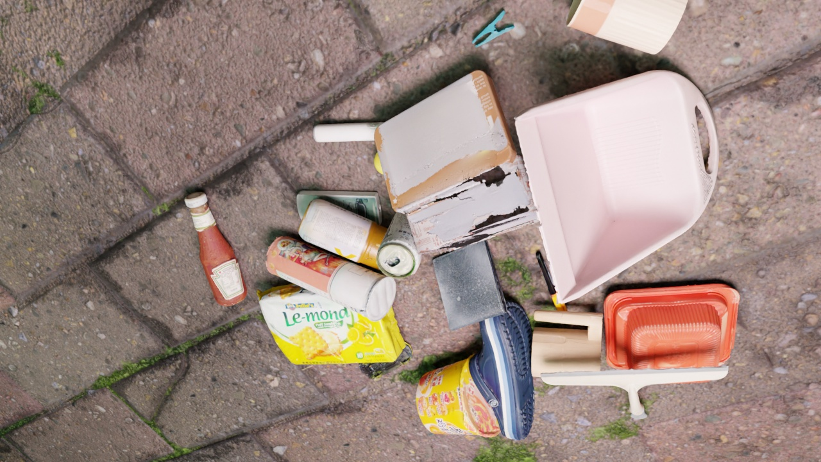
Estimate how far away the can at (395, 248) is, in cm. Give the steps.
Endpoints: (398, 212), (398, 277)
Real span ≈ 9.3 cm
Span in pixels = 277 - 212 = 65 px
Focal length ≈ 590 px
Distance from the camera = focal length · real span / span in pixels = 590 · 9.3 / 65 = 84.4 cm
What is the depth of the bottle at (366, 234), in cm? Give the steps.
Endpoints: (302, 218), (419, 260)
Real span ≈ 19.0 cm
Span in pixels = √((419 - 302)² + (260 - 218)²) = 124 px
Distance from the camera = focal length · real span / span in pixels = 590 · 19.0 / 124 = 90.4 cm
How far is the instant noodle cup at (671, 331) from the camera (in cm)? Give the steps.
Endpoints: (604, 329), (736, 324)
Real span ≈ 19.8 cm
Span in pixels = √((736 - 604)² + (329 - 324)²) = 132 px
Distance from the camera = focal length · real span / span in pixels = 590 · 19.8 / 132 = 88.5 cm
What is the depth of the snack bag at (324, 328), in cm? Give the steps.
Endpoints: (266, 324), (397, 324)
Real span ≈ 22.8 cm
Span in pixels = 397 - 266 = 131 px
Distance from the camera = focal length · real span / span in pixels = 590 · 22.8 / 131 = 102.7 cm
